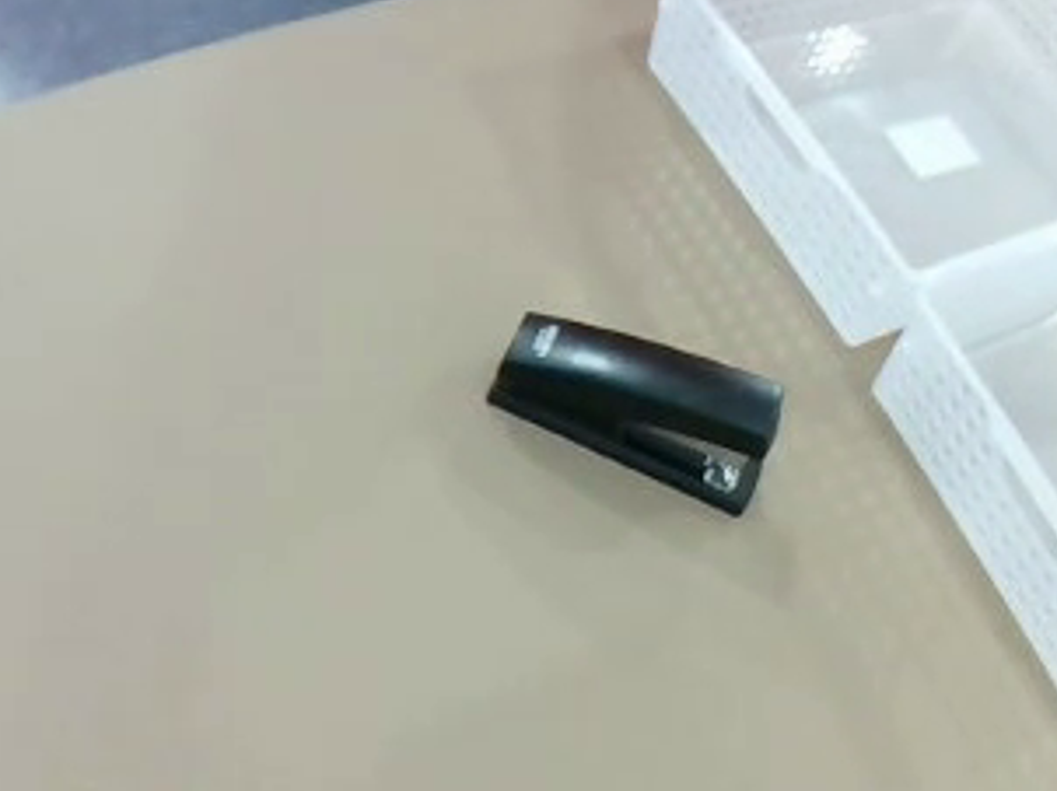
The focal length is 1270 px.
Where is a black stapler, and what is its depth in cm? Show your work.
Pixel: (680, 418)
Endpoints: (516, 339), (764, 453)
Size in pixels = sqrt((764 - 516)**2 + (453 - 339)**2) = 273 px
True size ~ 10.9 cm
Distance from the camera = focal length * true size / size in pixels = 1270 * 10.9 / 273 = 50.7 cm
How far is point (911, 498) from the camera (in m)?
0.55
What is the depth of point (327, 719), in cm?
46.9
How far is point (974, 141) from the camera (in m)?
0.66
